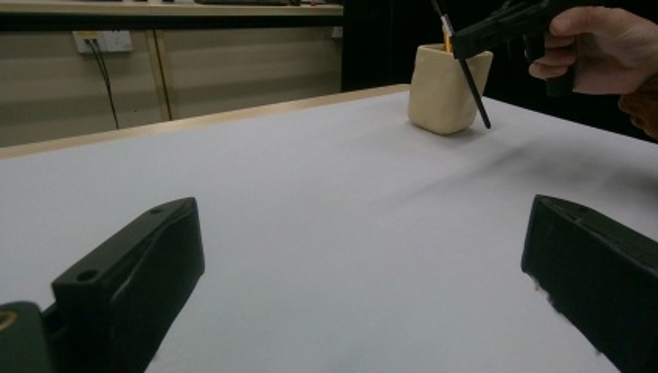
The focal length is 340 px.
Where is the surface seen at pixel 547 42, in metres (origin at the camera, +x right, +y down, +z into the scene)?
(0.214, -0.142, 0.329)

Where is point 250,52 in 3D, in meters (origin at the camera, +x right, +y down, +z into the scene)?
(-0.365, -0.625, 1.554)

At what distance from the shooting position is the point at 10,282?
218 millimetres

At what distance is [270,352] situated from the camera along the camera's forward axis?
188 millimetres

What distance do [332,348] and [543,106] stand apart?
111.7 centimetres

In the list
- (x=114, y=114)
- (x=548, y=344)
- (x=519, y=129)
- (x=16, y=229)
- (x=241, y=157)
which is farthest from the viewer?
(x=114, y=114)

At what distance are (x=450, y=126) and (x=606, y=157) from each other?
209 millimetres

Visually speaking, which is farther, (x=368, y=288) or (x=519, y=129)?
(x=519, y=129)

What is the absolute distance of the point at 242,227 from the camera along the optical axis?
0.916ft

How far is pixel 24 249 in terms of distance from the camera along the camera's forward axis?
244mm

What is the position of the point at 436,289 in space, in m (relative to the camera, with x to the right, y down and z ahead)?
(0.075, 0.071, 0.234)

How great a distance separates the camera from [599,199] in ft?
1.161

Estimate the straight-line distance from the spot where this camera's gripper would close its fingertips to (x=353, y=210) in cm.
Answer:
19.8

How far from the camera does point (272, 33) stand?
62.34 inches

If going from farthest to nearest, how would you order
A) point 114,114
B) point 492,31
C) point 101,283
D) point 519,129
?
point 114,114 > point 519,129 > point 492,31 > point 101,283

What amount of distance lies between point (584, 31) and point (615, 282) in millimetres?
331

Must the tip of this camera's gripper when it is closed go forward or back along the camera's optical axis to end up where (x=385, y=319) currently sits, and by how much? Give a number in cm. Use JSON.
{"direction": "forward", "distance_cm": 9.7}

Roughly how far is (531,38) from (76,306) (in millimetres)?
389

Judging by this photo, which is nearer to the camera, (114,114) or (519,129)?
(519,129)

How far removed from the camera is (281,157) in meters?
0.392

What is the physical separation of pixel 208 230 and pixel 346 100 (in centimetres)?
44.4

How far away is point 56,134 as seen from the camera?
1.201 meters

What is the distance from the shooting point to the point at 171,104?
143.4 centimetres

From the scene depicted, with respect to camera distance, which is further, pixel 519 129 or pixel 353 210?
pixel 519 129

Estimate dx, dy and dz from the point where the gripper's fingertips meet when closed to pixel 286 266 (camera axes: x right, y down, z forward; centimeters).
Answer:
(-4.1, 5.0, 13.2)

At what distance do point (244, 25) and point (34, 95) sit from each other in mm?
739

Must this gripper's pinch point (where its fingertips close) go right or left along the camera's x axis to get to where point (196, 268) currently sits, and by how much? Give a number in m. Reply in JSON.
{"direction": "left", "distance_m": 0.041}
